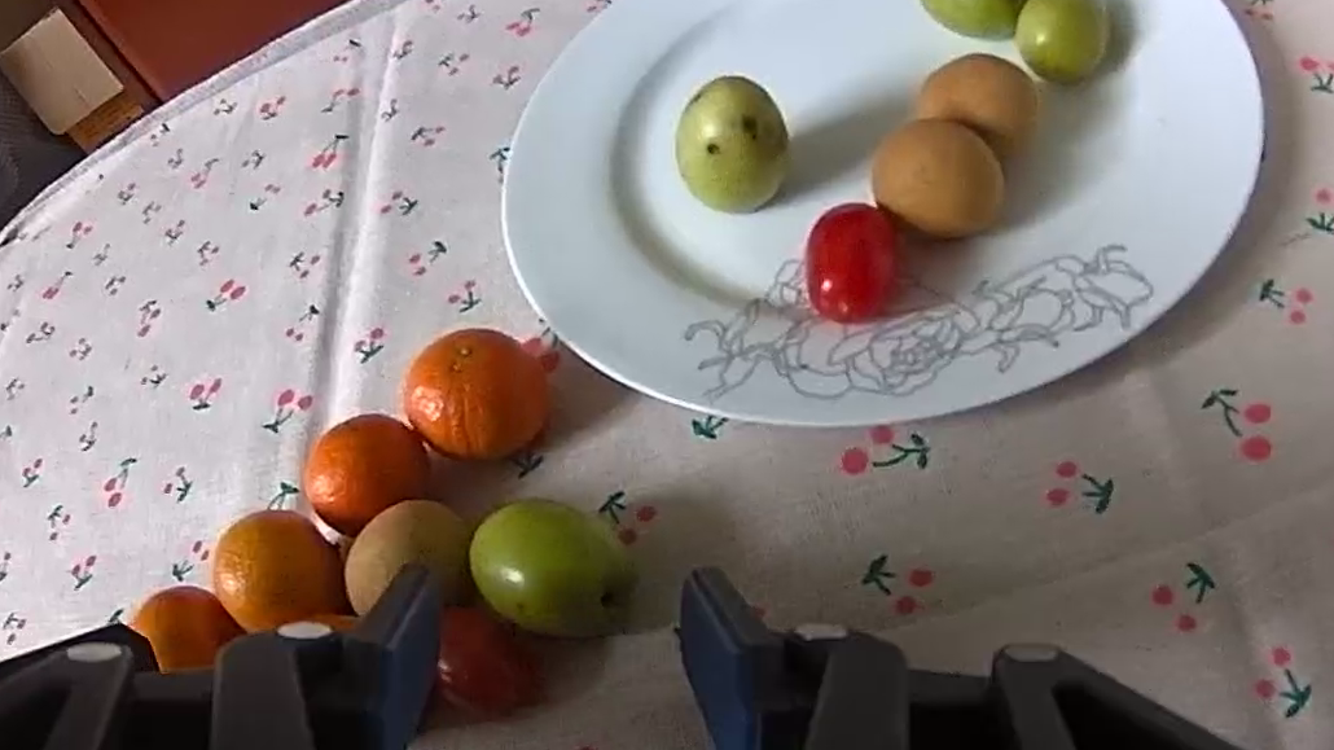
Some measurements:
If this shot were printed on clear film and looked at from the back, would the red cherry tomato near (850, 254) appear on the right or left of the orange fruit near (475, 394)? left
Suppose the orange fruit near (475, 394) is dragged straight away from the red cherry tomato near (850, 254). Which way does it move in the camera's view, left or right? left
